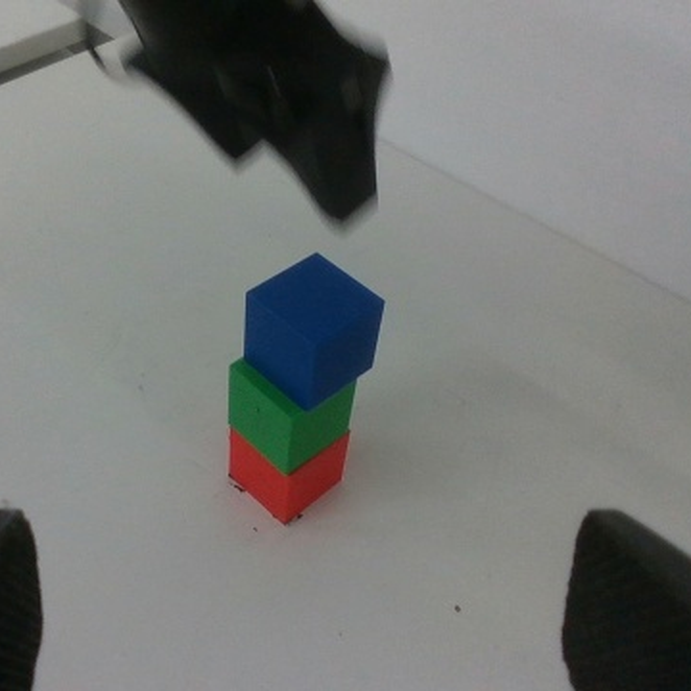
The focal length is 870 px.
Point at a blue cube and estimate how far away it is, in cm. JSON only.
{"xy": [309, 309], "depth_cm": 41.9}
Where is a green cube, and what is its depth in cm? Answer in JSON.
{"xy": [288, 432], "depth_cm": 45.0}
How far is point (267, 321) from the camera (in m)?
0.425
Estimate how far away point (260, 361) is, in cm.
45.0
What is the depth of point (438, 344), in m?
0.621
